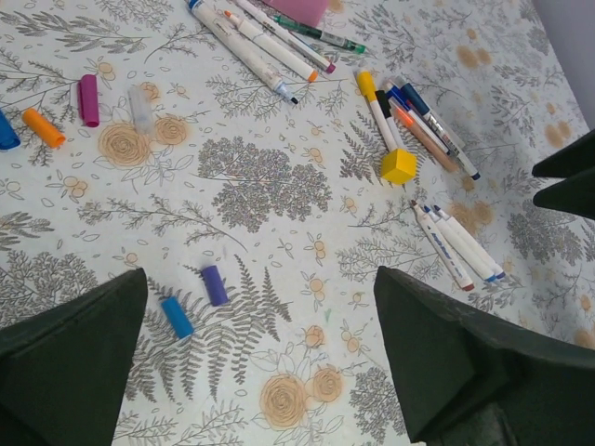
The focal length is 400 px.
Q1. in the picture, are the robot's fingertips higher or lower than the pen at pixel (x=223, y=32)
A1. lower

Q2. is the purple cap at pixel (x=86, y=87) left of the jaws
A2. yes

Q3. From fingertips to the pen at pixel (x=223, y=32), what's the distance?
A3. about 12.4 inches

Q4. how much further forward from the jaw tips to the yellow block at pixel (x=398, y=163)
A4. about 9.0 inches

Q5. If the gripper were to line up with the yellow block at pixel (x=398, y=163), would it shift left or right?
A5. right

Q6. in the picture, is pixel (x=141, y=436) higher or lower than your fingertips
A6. lower

